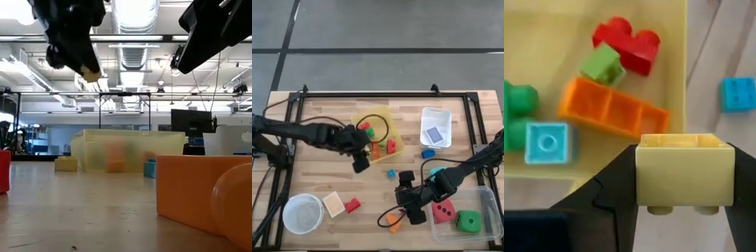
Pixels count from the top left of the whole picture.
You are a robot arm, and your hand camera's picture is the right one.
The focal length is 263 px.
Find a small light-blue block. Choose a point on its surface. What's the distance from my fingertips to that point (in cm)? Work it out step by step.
Where the fingertips would meet: pixel (680, 154), depth ≈ 11.0 cm
Small light-blue block: pixel (547, 142), depth ≈ 21.7 cm
Forward = object depth − fingertip depth = 21.7 − 11.0 = 10.7 cm
Right of the fingertips ≈ -10.0 cm
Down from the fingertips ≈ 0.9 cm
Distance = √(forward² + right² + down²) = √(10.7² + (-10.0)² + 0.9²) = 14.7 cm
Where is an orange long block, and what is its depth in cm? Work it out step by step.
Location: (612, 108)
Edges: (561, 94), (667, 127)
Size in the image = √((667 − 561)² + (127 − 94)²) = 111 px
Actual size ≈ 9.9 cm
Depth = focal length × actual size ÷ size in the image = 263 × 9.9 ÷ 111 = 23.5 cm
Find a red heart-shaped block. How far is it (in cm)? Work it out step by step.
Location: (628, 43)
Edges: (595, 30), (655, 57)
Size in the image = √((655 − 595)² + (57 − 30)²) = 66 px
Actual size ≈ 6.4 cm
Depth = focal length × actual size ÷ size in the image = 263 × 6.4 ÷ 66 = 25.5 cm
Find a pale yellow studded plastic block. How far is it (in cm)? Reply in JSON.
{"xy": [685, 169], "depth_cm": 8.4}
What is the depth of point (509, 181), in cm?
24.7
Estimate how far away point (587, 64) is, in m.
0.223
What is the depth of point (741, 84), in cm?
26.7
